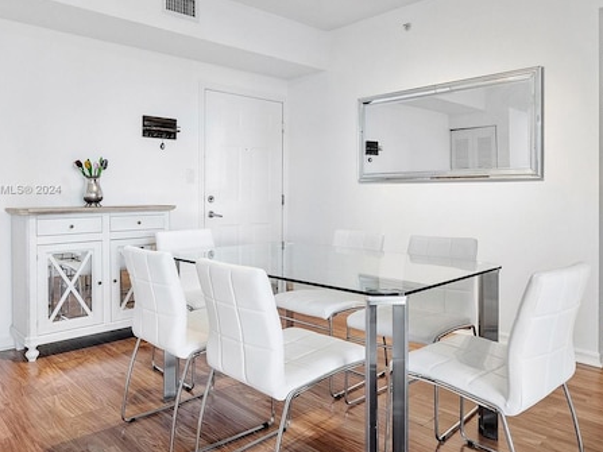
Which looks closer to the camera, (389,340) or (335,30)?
(389,340)

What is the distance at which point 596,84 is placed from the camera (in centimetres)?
293

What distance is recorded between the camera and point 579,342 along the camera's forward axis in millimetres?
3145

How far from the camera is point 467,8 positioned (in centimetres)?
353

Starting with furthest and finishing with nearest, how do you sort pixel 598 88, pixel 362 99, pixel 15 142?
pixel 362 99, pixel 15 142, pixel 598 88

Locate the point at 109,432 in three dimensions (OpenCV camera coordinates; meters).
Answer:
(-0.88, 0.95, 2.37)

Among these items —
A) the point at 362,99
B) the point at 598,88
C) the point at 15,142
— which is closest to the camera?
the point at 598,88

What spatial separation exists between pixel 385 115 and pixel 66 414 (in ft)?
10.3

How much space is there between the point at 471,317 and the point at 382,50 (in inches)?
101

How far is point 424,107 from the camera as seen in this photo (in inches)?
153

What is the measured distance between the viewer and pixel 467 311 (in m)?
2.63

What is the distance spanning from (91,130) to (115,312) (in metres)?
1.41

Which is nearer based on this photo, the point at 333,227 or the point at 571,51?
the point at 571,51

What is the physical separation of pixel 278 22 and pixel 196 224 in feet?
6.42

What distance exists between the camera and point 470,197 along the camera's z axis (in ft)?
11.9

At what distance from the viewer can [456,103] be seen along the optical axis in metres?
3.67

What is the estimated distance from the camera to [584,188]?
303cm

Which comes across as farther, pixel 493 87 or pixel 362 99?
pixel 362 99

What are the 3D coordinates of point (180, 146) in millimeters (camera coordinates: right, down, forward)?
(-1074, -714, 4319)

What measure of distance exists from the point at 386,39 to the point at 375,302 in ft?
10.3

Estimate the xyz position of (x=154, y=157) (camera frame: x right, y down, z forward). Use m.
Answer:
(-1.25, -0.59, 4.16)

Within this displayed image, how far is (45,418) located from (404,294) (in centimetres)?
194

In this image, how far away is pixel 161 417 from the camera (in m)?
2.51
